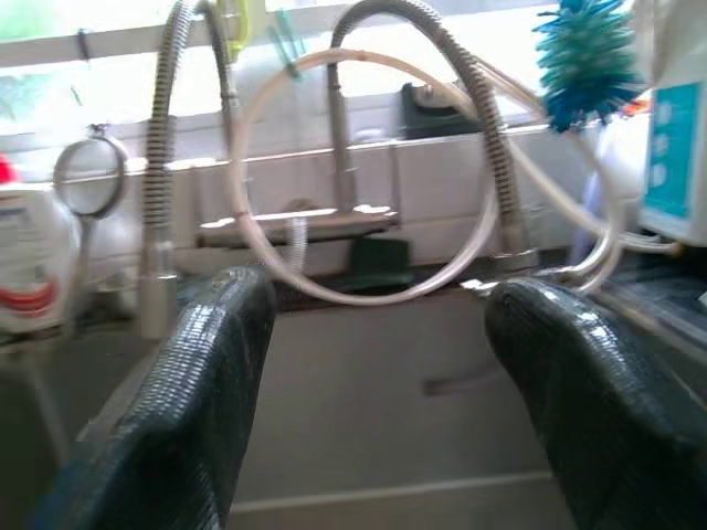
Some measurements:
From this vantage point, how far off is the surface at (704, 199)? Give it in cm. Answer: ~32.7 centimetres
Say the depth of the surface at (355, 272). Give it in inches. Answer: ~16.8 inches
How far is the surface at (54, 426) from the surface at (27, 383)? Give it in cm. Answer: ~5.5 centimetres
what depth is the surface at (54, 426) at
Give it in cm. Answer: ~42.9 centimetres
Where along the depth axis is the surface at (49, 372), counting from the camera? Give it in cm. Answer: ~41.4 centimetres
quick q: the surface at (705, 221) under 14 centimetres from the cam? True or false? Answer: false
